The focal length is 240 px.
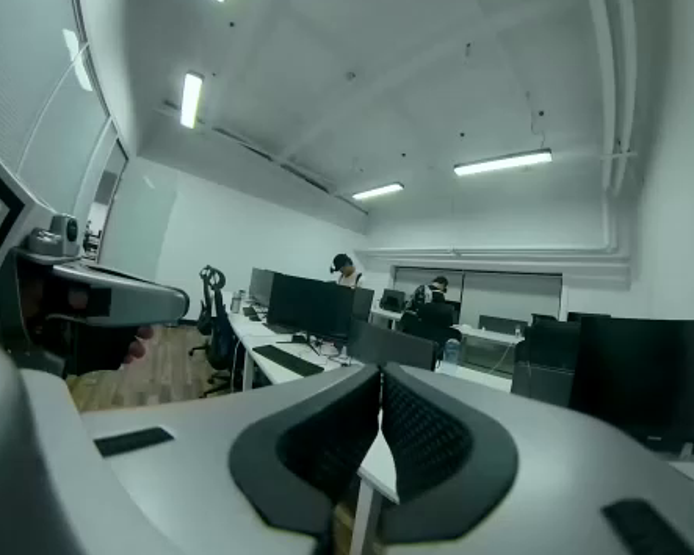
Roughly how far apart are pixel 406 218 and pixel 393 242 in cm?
61.1

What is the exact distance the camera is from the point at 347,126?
10.328 feet

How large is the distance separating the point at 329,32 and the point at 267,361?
2897 millimetres

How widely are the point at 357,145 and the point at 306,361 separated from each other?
3.519 metres

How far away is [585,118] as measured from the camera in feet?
4.745

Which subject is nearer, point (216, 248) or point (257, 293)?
point (257, 293)

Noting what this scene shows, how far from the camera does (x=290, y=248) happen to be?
4916mm

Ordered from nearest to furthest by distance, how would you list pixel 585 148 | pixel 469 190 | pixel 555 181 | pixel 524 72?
1. pixel 524 72
2. pixel 585 148
3. pixel 555 181
4. pixel 469 190

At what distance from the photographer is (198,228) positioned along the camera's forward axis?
383.5cm

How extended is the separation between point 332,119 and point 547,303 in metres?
4.309

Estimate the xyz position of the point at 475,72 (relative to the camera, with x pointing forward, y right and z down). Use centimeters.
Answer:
(164.2, 124.2, -208.3)

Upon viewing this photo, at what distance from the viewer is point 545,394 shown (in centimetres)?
63.7

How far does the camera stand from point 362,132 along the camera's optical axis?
320.5 cm

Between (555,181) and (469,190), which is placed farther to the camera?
(469,190)

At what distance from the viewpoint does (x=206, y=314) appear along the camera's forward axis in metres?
2.311

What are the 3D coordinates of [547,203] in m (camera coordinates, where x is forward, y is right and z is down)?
(2.643, 2.984, -1.070)

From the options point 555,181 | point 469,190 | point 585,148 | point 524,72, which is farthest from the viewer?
point 469,190

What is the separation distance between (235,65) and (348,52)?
159.2 centimetres

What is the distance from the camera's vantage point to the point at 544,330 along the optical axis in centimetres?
118.4

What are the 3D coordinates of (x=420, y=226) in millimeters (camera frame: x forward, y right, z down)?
(4663, 1525, -1057)

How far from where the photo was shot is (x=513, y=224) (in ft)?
10.134

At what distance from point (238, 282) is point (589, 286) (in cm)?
578.5

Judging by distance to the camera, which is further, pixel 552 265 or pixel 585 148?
pixel 552 265
